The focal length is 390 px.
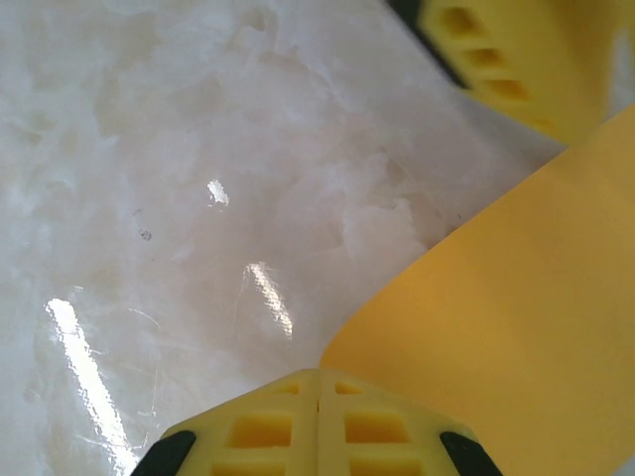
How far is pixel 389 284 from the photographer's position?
149 mm

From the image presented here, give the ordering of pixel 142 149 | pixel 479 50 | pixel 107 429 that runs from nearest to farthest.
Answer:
pixel 479 50
pixel 107 429
pixel 142 149

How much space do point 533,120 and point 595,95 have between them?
1.4 centimetres

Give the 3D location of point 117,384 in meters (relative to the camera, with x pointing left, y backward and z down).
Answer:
(0.071, -0.136, 0.050)

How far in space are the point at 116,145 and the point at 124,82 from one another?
3.0cm

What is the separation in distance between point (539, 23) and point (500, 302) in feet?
0.34

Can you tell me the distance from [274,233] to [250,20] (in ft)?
0.34

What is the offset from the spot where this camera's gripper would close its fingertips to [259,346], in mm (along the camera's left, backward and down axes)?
(22, -49, 3)

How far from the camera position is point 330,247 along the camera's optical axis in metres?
0.15

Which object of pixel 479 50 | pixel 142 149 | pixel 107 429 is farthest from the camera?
pixel 142 149

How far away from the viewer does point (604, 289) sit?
0.475ft

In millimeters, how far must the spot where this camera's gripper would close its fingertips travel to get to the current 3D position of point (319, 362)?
49

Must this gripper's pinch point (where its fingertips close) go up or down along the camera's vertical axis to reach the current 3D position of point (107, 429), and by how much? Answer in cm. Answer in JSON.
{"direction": "down", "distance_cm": 2.9}

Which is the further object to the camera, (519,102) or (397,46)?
(397,46)

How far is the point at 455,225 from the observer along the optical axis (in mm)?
158

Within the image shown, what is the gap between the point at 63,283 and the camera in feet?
0.47

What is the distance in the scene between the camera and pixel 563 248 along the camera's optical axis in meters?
0.15

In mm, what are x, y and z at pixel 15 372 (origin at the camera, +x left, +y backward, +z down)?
(106, -136, 46)

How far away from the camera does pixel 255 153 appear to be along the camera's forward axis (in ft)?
0.53

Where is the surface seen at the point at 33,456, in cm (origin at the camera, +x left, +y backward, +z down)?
(9.5, -12.9, 7.2)

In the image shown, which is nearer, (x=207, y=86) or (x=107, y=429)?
(x=107, y=429)

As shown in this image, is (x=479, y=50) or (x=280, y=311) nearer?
(x=479, y=50)

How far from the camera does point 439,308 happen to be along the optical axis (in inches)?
5.74

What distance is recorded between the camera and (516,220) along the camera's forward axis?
0.15m

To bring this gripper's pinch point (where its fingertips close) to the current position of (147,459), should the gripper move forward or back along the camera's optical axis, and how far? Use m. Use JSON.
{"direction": "back", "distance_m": 0.037}

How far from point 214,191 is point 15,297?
83 millimetres

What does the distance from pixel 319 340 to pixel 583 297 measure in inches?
3.94
